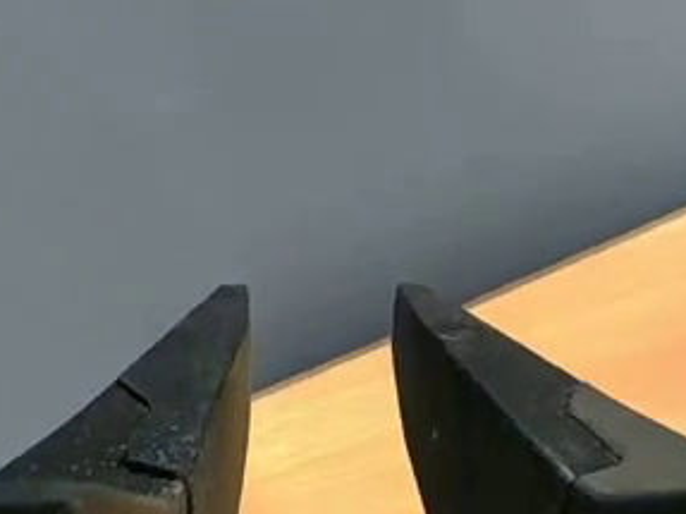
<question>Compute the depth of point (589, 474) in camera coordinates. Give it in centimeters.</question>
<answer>6.2</answer>
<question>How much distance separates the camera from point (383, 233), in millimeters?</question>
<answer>326</answer>
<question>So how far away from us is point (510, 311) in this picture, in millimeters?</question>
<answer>288</answer>
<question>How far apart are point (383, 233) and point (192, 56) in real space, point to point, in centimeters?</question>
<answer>10.9</answer>
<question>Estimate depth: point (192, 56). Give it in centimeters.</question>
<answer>32.1</answer>
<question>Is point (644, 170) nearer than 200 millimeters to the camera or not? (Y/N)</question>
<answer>N</answer>
